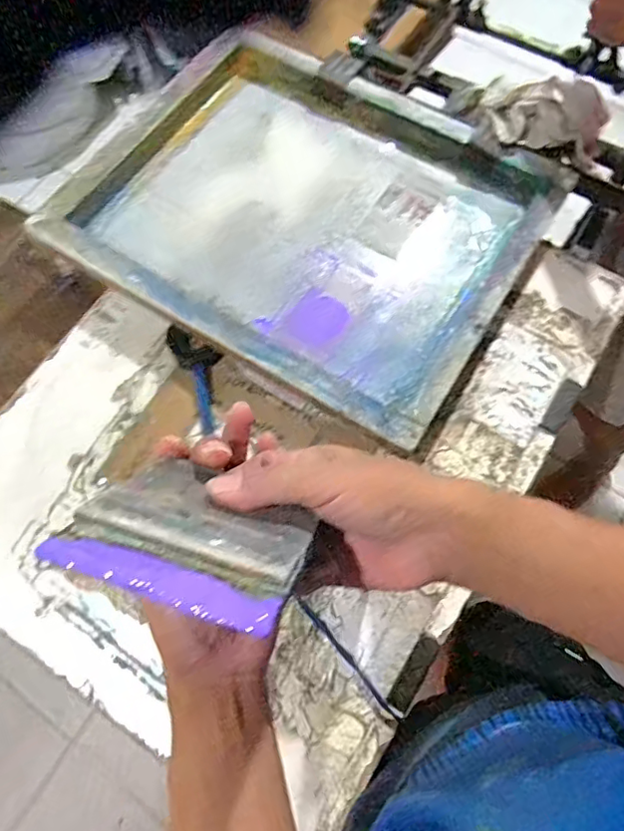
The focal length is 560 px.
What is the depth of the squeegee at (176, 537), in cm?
27.9
